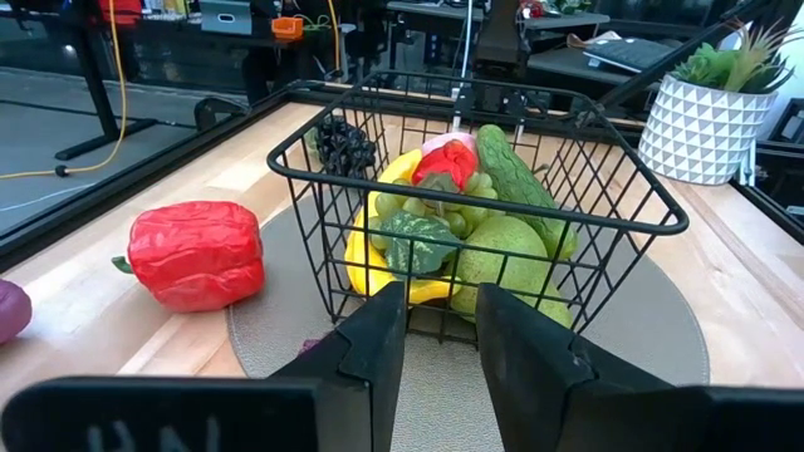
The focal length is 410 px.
Q1. Ranked by vertical place in the image, with rank 1 nearest the top edge, which of the curved yellow toy banana at column 425, row 289 or the cucumber at column 518, row 187 has the higher-numbered rank?
A1. The curved yellow toy banana.

Q2. Suppose a hand presses on the camera-view left side of the cucumber at column 518, row 187 and shoves it sideways; will the cucumber at column 518, row 187 go toward the gripper or away from the gripper?
A2. Away from the gripper.

